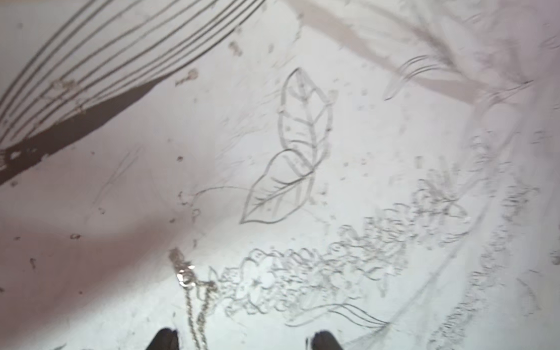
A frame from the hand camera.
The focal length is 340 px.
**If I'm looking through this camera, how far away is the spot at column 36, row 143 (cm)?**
9.6 cm from the camera.

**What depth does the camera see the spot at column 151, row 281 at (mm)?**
Roughly 120 mm.

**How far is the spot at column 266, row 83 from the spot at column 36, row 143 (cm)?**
I get 8.4 cm.

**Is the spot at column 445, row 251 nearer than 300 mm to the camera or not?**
Yes

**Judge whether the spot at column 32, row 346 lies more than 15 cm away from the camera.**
No

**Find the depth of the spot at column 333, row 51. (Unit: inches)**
Its depth is about 6.1 in.

